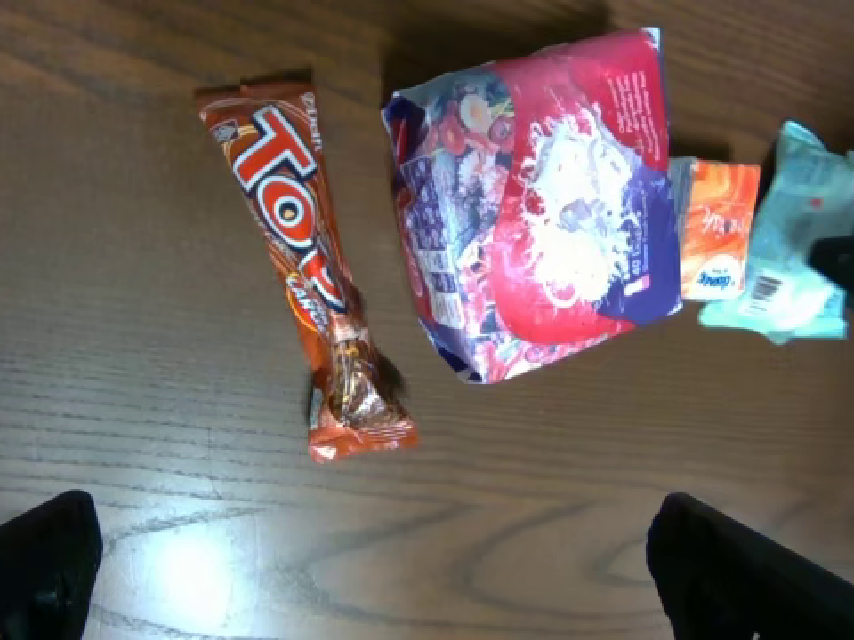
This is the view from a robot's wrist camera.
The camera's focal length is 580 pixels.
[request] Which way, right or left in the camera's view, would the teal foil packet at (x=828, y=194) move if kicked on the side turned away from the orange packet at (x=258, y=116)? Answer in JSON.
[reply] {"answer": "left"}
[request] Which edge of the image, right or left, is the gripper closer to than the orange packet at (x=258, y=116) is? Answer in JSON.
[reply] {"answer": "right"}
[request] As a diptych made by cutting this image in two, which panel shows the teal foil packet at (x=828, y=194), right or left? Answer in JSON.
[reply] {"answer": "right"}
